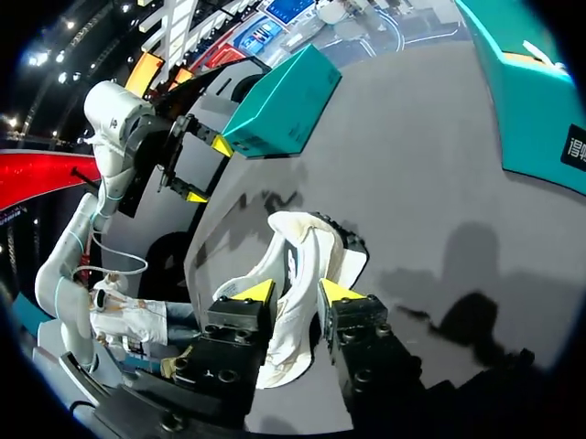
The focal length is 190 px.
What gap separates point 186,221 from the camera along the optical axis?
92.10 inches

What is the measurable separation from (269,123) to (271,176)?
0.515 ft

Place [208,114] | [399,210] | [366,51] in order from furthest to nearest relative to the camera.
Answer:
[208,114] > [366,51] > [399,210]

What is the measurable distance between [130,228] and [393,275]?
2.830m

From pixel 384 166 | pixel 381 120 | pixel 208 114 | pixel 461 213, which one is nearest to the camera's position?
pixel 461 213

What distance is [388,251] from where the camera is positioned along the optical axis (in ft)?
0.700

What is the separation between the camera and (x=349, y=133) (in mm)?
349

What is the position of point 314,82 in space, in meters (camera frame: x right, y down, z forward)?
(0.044, -0.330, 0.420)

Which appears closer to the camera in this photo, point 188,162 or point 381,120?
point 381,120

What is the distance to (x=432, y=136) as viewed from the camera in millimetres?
213

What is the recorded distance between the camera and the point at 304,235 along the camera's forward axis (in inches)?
7.58

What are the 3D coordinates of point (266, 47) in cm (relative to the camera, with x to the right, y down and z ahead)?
(-105.2, -568.3, 488.7)

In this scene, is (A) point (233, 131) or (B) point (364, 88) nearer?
(B) point (364, 88)

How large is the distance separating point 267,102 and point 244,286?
356 millimetres

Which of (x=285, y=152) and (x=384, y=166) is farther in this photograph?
(x=285, y=152)

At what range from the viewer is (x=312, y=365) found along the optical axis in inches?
8.26

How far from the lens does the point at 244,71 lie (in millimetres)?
2282

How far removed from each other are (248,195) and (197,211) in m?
2.214

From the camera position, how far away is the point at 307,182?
1.266 ft

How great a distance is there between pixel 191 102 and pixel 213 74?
1.735 feet

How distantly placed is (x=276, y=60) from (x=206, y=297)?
23.130 ft

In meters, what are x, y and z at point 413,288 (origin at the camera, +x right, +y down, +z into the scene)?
(0.127, 0.085, 0.172)

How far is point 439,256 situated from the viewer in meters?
0.163
